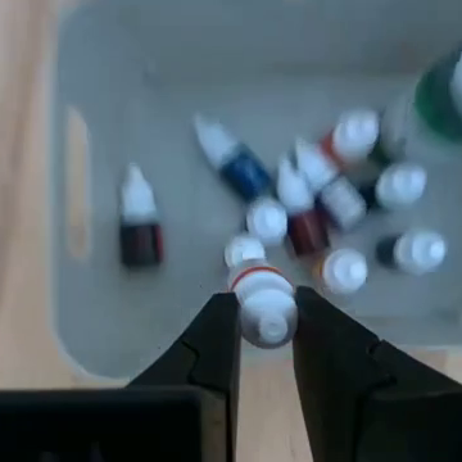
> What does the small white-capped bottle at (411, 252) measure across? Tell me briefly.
That'd be about 2.1 centimetres.
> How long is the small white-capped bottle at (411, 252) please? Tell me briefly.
3.1 centimetres.
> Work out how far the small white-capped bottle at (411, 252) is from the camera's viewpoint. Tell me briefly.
It's roughly 19.5 centimetres from the lens.
